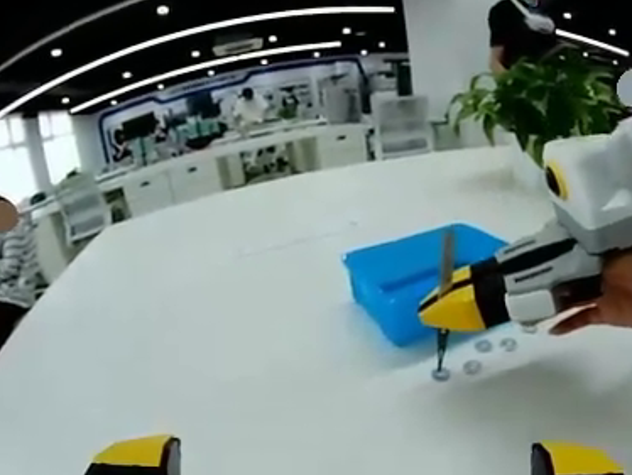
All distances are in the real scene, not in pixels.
Say how far the point at <575, 220> is from the point at <168, 399>. ~35.7 cm
What distance is the point at <565, 457> from the camera at? ~7.0 cm
Say how far the point at <325, 154> is from the point at <475, 26>. ~177.4 cm
At what distance from the camera does the point at <355, 272> appear? ~35.1 cm
Can you tell how far the point at <575, 220> is from the camera? ~17.4 cm
the point at <325, 154> further than 120 cm from cam
Write 1 for yes and 0 for no. 1
What is the depth value of the point at <475, 26>? ~249.2 cm
